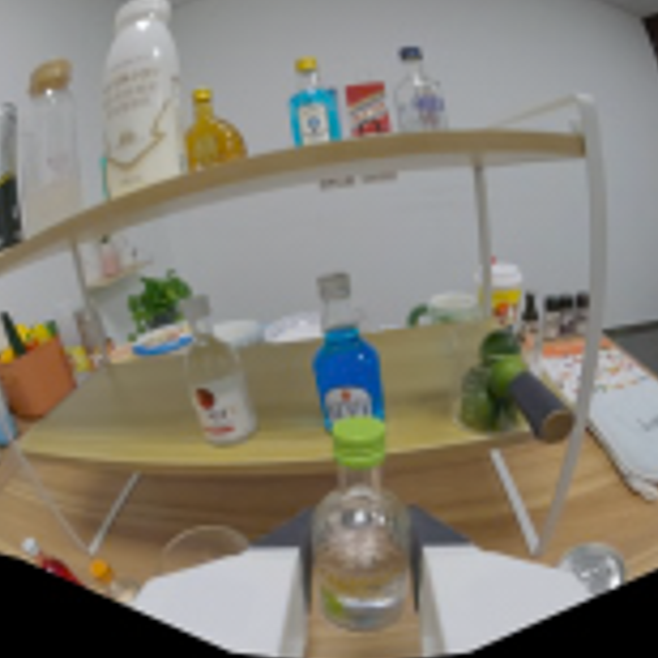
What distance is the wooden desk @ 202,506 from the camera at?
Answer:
38.8 centimetres.
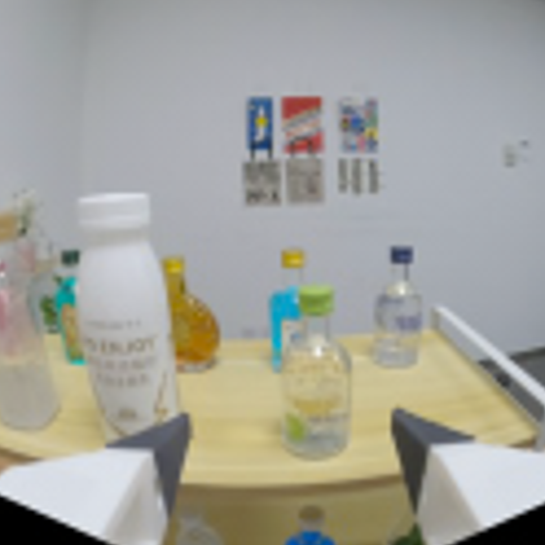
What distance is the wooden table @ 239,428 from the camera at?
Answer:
23.4 centimetres.
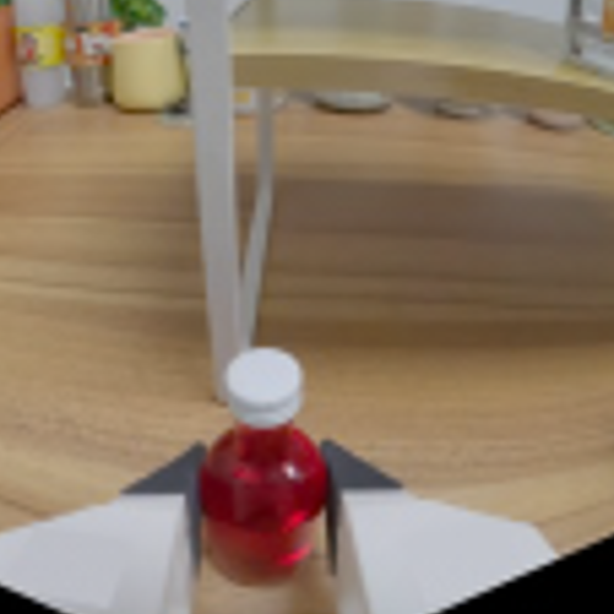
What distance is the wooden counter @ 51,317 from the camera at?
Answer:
25.1 centimetres.
